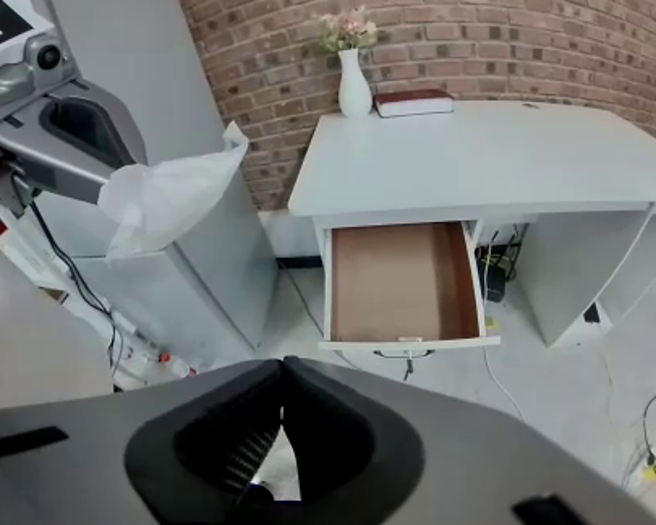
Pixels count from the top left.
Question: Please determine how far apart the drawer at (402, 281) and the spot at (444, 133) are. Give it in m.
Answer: 0.38 m.

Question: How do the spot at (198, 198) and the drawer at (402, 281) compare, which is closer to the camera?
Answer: The spot at (198, 198).

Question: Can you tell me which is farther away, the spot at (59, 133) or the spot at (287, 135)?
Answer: The spot at (287, 135).

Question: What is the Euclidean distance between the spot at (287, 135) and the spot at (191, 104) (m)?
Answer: 0.40 m.

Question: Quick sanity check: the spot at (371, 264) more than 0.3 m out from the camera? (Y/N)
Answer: Y.

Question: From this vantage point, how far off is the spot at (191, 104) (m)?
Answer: 0.58 m.

